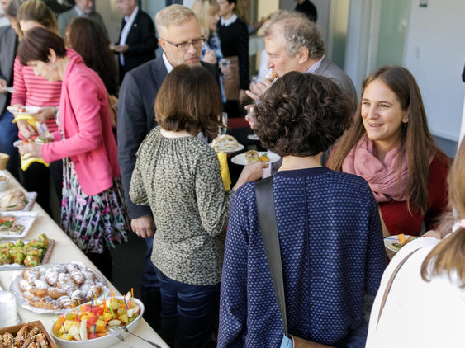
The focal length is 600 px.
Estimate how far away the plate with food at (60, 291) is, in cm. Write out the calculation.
Endpoints: (17, 303), (108, 281)
Actual span ~ 32.3 cm
Span in pixels = sqrt((108 - 17)**2 + (303 - 281)**2) = 94 px
Depth = focal length * actual span / span in pixels = 600 * 32.3 / 94 = 206.2 cm
